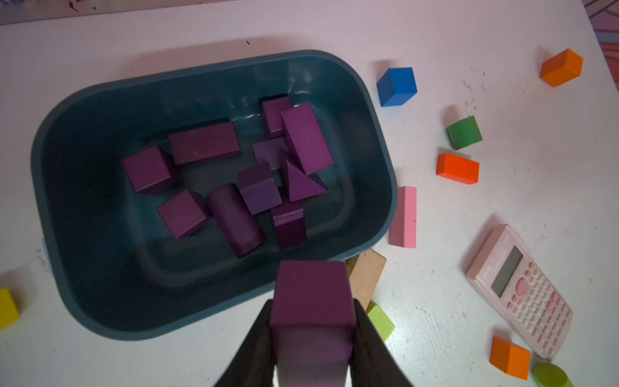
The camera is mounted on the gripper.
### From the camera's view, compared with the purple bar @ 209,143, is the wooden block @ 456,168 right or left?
right

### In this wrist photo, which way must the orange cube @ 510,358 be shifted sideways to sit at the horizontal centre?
left

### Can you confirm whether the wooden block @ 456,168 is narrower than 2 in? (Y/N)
Y

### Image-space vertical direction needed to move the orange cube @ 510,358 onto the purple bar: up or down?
up

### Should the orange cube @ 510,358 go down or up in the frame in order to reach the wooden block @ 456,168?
up

